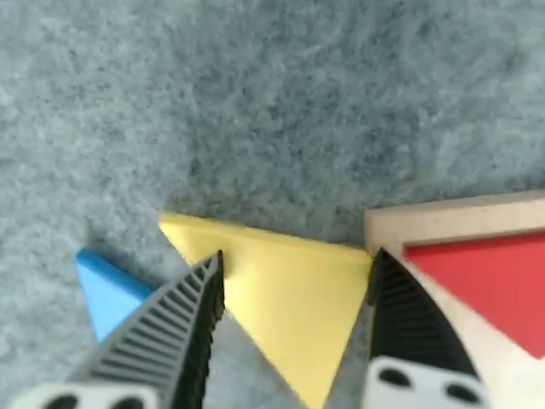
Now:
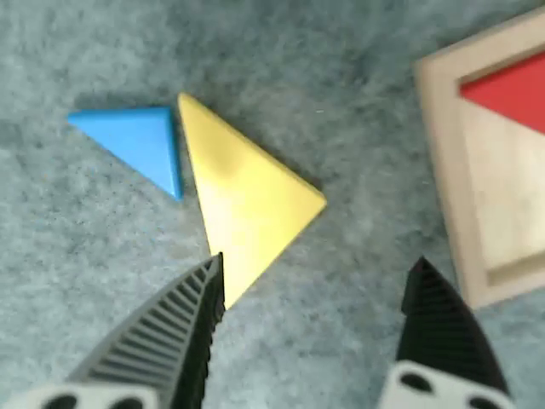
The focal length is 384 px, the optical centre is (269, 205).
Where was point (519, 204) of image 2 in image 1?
out of view
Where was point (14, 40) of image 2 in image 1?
out of view
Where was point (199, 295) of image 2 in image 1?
on the gripper
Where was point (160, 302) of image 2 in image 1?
on the gripper
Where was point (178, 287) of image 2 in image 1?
on the gripper
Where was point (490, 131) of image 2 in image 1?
hidden
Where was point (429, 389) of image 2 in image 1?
on the gripper
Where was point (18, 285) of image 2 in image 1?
out of view
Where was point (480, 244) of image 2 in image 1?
out of view
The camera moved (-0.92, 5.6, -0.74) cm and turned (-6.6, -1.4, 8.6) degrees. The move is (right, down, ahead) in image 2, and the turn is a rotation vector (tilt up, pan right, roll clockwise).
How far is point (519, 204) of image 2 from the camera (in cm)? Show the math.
Same point in image 1: out of view, so can't triangulate
Estimated depth ≈ 16.5 cm
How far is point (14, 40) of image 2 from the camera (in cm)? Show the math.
Same point in image 1: out of view, so can't triangulate
Estimated depth ≈ 12.4 cm
